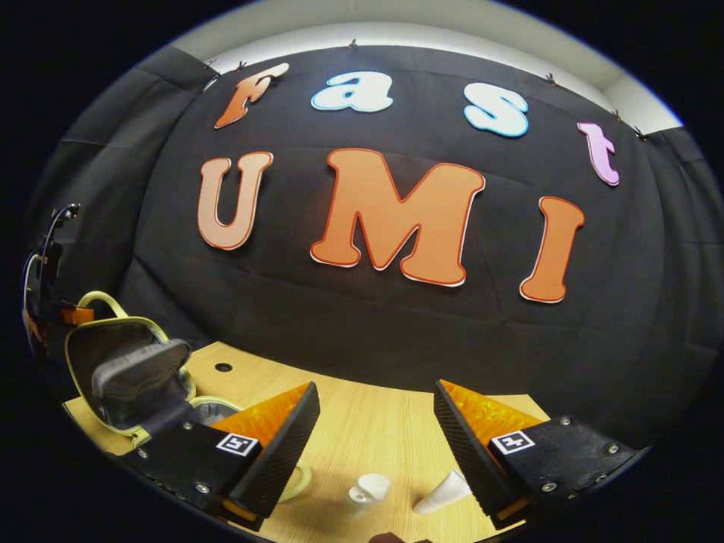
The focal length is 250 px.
camera-nearest of the surface at (253,302) and the light wood-grain table at (370,431) ... the light wood-grain table at (370,431)
est. distance the light wood-grain table at (370,431) to the surface at (288,345) ... 13.3 inches
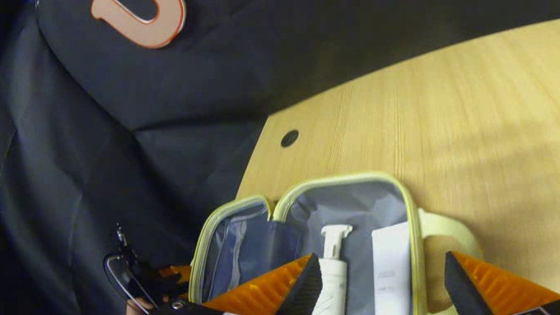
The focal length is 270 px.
camera-nearest of the white pump bottle at (332,291) and the small suitcase at (340,181) ... the white pump bottle
est. distance the white pump bottle at (332,291) to the wooden table at (545,155) ... 13.0 inches
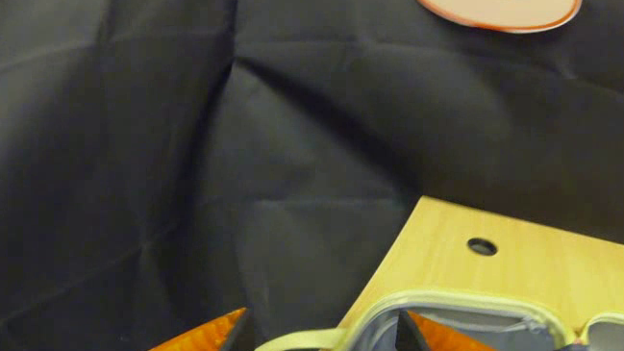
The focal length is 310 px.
camera-nearest of the surface at (312,260) and the surface at (432,4) ... the surface at (432,4)
est. distance the surface at (174,162) to the surface at (334,162) ... 12.2 inches
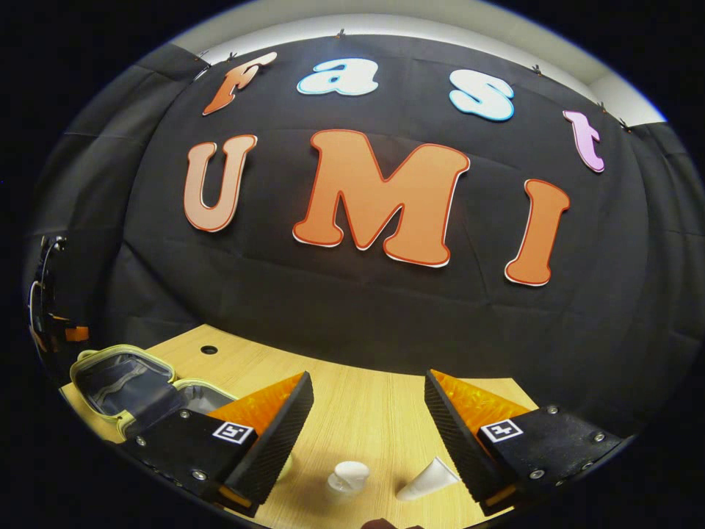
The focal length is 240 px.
camera-nearest of the surface at (444,319) and the light wooden table at (363,419) ... the light wooden table at (363,419)
est. distance the light wooden table at (363,419) to the surface at (444,319) ... 12.9 inches
